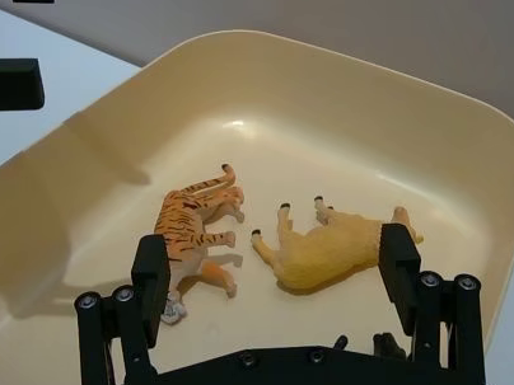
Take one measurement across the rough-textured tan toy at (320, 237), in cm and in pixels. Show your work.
Actual span: about 6.9 cm
Opposite edges: (264, 260), (368, 218)
Span in the image = sqrt((368 - 264)^2 + (260 - 218)^2) = 112 px
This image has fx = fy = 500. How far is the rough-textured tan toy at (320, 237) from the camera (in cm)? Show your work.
Distance from the camera = focal length * actual span / span in the image = 500 * 6.9 / 112 = 30.8 cm
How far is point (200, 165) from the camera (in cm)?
37.7
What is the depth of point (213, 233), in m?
0.335
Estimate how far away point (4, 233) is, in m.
0.287
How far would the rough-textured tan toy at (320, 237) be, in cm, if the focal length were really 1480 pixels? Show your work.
Distance from the camera = focal length * actual span / span in the image = 1480 * 6.9 / 112 = 91.2 cm
